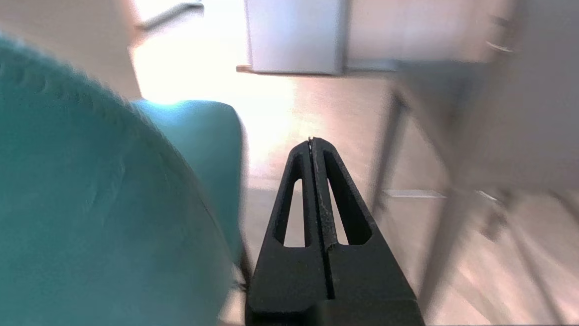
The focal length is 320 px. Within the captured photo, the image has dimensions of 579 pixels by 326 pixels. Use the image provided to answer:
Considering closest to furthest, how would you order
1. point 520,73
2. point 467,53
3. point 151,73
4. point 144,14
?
1. point 520,73
2. point 467,53
3. point 151,73
4. point 144,14

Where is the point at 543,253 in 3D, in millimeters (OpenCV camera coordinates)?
(805, 287, 1020)

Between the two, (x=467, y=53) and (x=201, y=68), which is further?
(x=201, y=68)

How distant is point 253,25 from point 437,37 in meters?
1.220

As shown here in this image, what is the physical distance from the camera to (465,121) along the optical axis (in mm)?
411

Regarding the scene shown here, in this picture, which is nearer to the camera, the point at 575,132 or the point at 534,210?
the point at 575,132

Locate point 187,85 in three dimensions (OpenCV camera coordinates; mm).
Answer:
(-693, -526, 2158)

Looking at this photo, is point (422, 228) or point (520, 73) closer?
point (520, 73)

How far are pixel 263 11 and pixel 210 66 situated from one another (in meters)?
0.649

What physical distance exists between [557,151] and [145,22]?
3778mm

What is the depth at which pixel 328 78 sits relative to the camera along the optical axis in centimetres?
220.1

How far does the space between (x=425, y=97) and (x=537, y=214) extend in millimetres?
907

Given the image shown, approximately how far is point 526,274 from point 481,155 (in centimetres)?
79.0

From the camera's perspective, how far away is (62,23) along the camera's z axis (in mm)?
796

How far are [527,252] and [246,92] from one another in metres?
1.628

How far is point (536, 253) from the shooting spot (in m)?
1.022

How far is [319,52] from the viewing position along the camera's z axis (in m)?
2.152

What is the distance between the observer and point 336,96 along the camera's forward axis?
6.449 feet

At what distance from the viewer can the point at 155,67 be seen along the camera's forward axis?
2.461m

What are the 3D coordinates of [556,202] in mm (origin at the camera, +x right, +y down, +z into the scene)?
(1003, 149, 1207)

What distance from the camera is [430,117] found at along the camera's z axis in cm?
53.5

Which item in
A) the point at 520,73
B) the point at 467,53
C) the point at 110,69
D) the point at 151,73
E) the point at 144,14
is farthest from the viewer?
the point at 144,14

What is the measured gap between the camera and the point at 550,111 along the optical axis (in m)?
0.376
